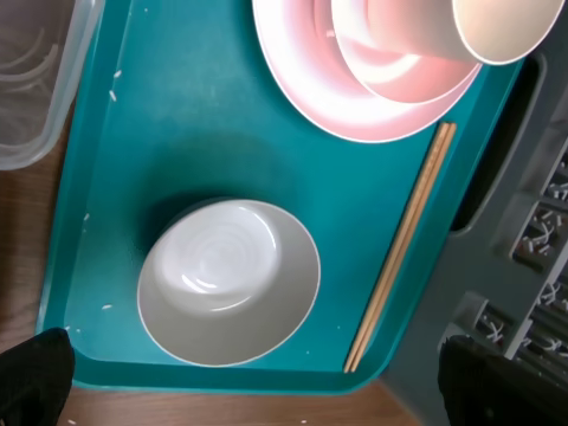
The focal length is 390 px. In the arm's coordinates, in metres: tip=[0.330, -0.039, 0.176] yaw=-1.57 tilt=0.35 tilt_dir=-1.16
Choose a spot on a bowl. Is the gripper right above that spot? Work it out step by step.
Bowl: at (228, 282)
Spot straight below the gripper: (171, 183)
Offset right in the picture ~ 0.039 m
Offset up in the picture ~ -0.079 m
Picture right, in the arm's axes = (cos(yaw), sin(yaw)) = (cos(-1.57), sin(-1.57)) = (0.001, -1.000)
Picture up, in the arm's axes = (-sin(yaw), cos(yaw)) = (1.000, 0.001)
Move = offset right * picture right + offset up * picture up = 0.039 * (0.001, -1.000) + (-0.079) * (1.000, 0.001) = (-0.079, -0.039) m
Target = tip + move = (0.330, -0.039) + (-0.079, -0.039) = (0.251, -0.078) m
Distance to move = sqrt((-0.079)**2 + (-0.039)**2) = 0.088 m
Lined up (within 0.02 m)? 0.088 >= 0.02, so no
